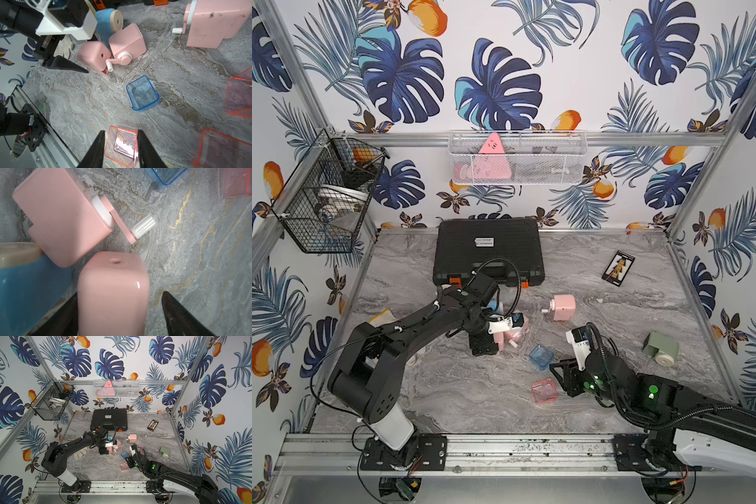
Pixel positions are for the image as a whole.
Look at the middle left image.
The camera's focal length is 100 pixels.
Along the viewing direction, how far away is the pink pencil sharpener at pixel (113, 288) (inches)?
roughly 2.8 inches
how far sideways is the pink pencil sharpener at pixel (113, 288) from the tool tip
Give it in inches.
0.3 inches left
